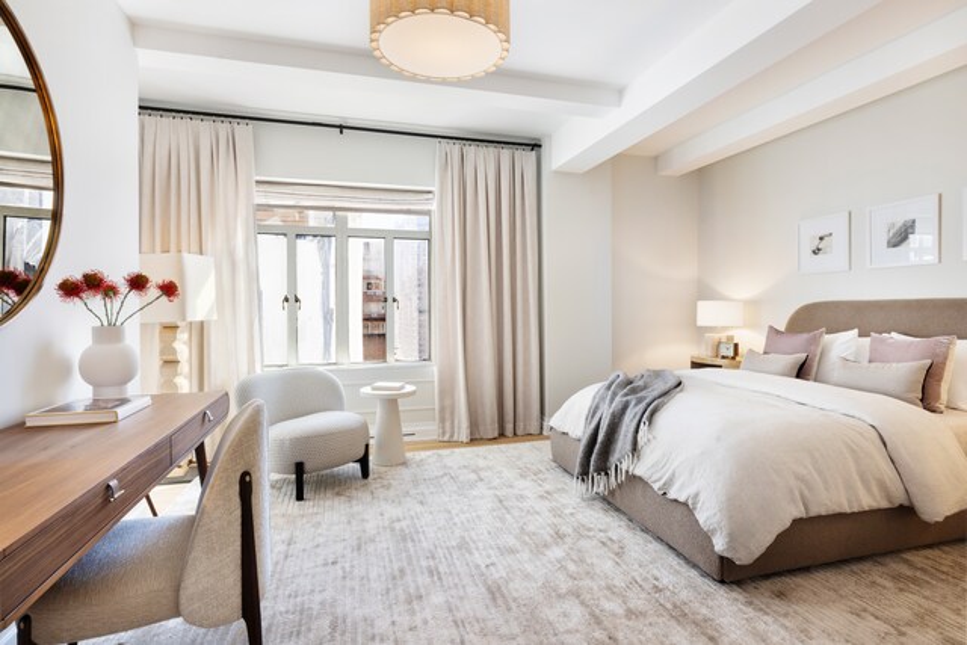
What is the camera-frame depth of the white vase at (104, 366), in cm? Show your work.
Opposite edges: (108, 326), (108, 398)
Actual size across the line of sight ≈ 27.1 cm
Size in pixels = 398 - 326 = 72 px
Focal length ≈ 520 px
Distance from the camera = focal length · actual size / size in pixels = 520 · 27.1 / 72 = 195.7 cm
